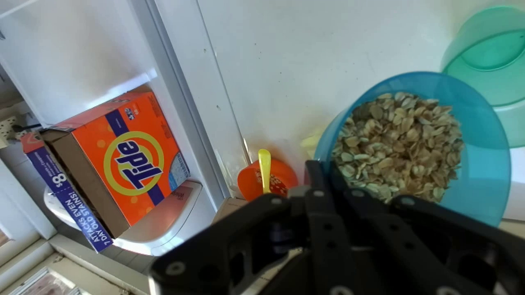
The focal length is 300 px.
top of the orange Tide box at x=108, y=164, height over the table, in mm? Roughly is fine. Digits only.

245

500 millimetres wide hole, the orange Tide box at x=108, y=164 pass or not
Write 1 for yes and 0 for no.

1

